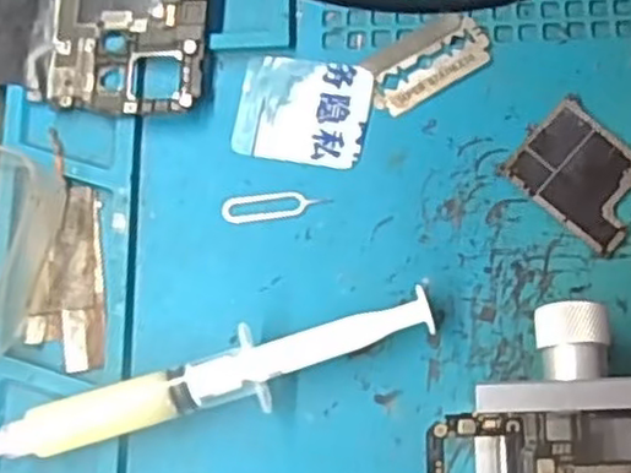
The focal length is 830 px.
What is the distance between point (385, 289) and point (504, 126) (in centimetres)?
6.4

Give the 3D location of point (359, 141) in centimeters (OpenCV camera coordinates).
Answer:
(1.5, -3.0, 26.5)

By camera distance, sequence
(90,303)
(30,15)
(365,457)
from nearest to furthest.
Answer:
(365,457) → (90,303) → (30,15)

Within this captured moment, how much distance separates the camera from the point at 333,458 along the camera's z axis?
236mm

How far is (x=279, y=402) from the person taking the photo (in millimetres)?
243

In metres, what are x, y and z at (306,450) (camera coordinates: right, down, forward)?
(-0.002, 0.061, 0.238)

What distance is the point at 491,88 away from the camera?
0.263 meters

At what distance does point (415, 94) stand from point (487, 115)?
0.024m

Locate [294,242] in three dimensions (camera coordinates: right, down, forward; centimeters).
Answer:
(-0.5, 0.2, 25.8)

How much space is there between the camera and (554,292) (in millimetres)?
240

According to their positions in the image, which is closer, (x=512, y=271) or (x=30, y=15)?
(x=512, y=271)

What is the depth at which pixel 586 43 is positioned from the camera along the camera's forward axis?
263 millimetres

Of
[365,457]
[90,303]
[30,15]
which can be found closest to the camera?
[365,457]

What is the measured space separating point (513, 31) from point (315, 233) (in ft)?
0.305

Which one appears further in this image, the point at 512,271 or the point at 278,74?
the point at 278,74

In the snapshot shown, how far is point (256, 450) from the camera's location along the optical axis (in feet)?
0.790

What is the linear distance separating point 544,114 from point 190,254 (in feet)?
0.386

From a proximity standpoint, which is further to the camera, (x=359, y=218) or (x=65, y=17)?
(x=65, y=17)

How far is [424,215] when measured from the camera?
254 millimetres

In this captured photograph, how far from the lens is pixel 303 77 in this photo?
0.274 meters

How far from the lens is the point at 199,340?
252 mm

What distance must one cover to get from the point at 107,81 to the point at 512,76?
12.8 centimetres

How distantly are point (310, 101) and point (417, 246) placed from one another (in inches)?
2.33
